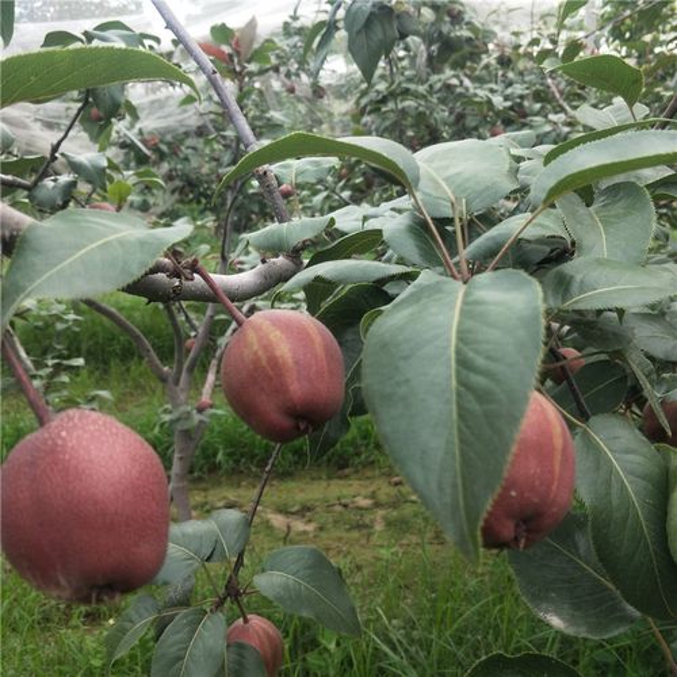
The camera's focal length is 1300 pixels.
* **the red pear seen at (534, 481) measured length (cm):** 6.6
* **required jaw opening for the pear stem seen at (221, 295) (cm):** 0.4
* **width (the large green leaf seen at (455, 387)) (cm):** 6.9
* **greater camera distance (the thick branch seen at (225, 282), the red pear seen at (534, 481)):** thick branch
